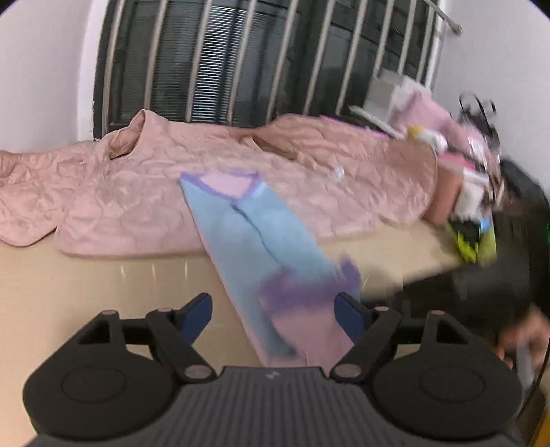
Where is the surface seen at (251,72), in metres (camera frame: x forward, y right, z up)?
(0.772, -0.080, 0.563)

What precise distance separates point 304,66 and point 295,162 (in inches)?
16.64

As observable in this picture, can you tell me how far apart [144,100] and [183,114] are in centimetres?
15.6

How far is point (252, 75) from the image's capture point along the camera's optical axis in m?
0.779

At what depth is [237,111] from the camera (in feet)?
2.776

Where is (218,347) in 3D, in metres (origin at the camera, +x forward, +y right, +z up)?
(0.196, -0.047, -0.094)

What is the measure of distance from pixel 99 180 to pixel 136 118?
1.069ft

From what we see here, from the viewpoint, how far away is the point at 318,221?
0.399 metres

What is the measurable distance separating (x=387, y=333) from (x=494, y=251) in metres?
0.433

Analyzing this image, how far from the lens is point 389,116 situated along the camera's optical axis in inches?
29.45

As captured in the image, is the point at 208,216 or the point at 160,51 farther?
the point at 160,51

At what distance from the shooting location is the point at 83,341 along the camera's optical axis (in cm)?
6.3

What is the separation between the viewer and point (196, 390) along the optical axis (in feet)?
0.165

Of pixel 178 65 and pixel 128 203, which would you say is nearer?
pixel 128 203

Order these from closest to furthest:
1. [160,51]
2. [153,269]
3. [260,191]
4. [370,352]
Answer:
[370,352] < [153,269] < [260,191] < [160,51]

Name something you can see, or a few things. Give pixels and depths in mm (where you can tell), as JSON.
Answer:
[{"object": "pink quilted jacket", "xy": [144, 193], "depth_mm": 375}, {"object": "beige tabletop", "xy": [86, 286], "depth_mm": 210}, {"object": "barred window", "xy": [240, 62]}]

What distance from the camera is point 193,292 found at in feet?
0.789

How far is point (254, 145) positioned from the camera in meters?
0.732
